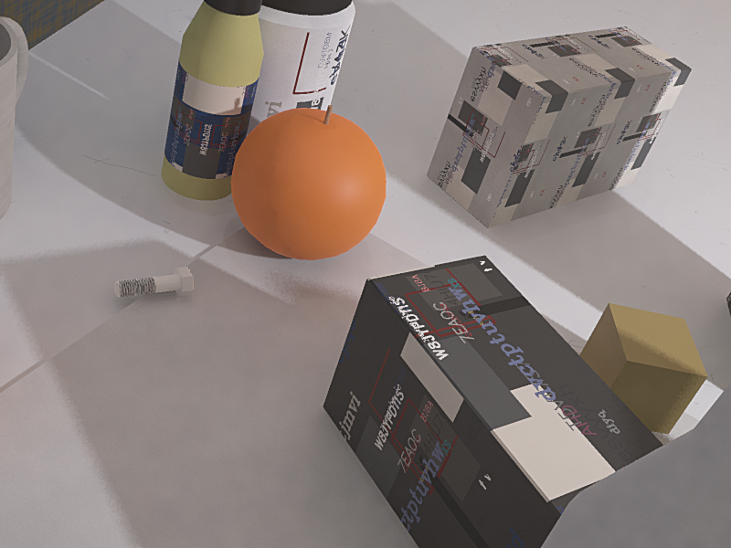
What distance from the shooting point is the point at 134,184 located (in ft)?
1.750

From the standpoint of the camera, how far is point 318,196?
46.8cm

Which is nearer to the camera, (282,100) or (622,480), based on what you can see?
(622,480)

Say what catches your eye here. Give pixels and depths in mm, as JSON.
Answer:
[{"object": "block", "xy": [646, 363], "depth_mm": 456}]

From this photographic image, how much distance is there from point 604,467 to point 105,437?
19.9cm

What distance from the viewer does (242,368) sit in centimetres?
44.3

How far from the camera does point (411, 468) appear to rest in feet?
1.263

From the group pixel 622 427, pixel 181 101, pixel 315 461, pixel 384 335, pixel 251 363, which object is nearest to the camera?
pixel 622 427

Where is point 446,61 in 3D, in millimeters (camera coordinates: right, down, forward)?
(65, -171, 769)

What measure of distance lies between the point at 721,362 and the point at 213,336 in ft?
0.965

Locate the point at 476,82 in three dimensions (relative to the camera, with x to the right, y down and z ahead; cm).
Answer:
(6.6, -11.5, 57.1)

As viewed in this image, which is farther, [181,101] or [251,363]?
[181,101]

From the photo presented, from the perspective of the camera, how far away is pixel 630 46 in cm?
63.5

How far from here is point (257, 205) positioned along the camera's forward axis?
0.477 m

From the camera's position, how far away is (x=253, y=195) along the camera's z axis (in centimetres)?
47.7

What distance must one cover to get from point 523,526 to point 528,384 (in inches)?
2.19

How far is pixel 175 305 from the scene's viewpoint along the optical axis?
464 mm

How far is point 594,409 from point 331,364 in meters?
0.143
